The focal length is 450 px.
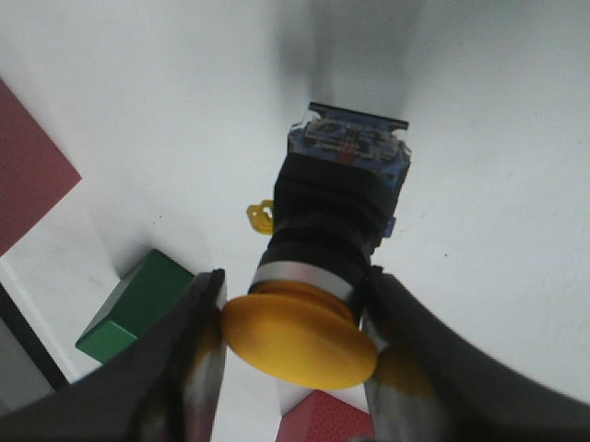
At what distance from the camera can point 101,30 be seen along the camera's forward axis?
178 mm

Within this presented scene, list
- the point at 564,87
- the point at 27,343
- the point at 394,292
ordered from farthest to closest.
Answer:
the point at 27,343 → the point at 564,87 → the point at 394,292

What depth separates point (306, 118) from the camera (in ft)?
0.477

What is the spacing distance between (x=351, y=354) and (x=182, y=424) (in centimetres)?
3.6

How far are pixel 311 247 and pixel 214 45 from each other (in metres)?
0.098

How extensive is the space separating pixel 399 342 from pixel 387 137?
0.070 metres

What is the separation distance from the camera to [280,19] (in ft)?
0.514

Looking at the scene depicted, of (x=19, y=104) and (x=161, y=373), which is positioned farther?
(x=19, y=104)

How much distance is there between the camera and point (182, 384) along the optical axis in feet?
0.255

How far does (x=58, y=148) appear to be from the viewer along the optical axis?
0.224 meters

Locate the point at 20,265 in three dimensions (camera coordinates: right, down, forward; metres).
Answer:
(-0.182, 0.043, 0.302)

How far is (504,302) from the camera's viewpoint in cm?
21.3

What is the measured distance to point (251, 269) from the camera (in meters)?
0.245

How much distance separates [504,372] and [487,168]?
0.116 m

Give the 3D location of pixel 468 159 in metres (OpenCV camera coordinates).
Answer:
(0.065, -0.015, 0.172)

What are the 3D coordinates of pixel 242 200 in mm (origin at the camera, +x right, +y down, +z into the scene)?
(-25, 0, 215)

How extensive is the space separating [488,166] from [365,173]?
0.237 feet

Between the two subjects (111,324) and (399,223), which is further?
(111,324)

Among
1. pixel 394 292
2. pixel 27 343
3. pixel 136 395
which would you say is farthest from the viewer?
pixel 27 343

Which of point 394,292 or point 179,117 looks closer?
point 394,292

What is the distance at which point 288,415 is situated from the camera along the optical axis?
336mm

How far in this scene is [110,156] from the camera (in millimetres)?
219

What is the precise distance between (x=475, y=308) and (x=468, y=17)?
139mm
